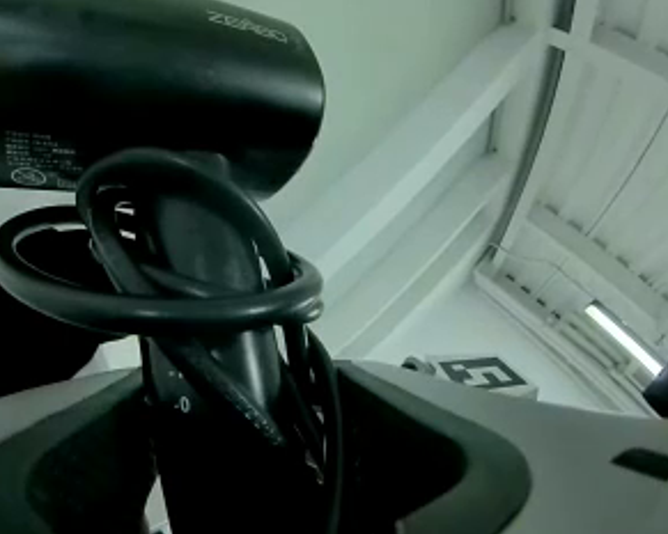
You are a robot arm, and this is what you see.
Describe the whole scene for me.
A black hair dryer with its cord looped around the handle is seen up close, between the dark pads of what looks like a gripper. Behind it are pale walls and a ceiling with white beams, and a lit tube light is on the right. A square black-and-white marker is visible in the background.
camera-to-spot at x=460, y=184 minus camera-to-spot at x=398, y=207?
Roughly 0.86 meters farther from the camera.
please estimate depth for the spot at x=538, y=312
Maybe 3.72 meters.
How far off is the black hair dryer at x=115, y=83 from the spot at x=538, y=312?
That's roughly 4.32 meters.
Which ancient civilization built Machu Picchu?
The Inca
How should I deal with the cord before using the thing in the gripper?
Unwind the cord fully from the handle and check it for damage before plugging it in.
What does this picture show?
It shows a close, upward view of a black hair dryer with a coiled cord, in a room with a white beamed ceiling.
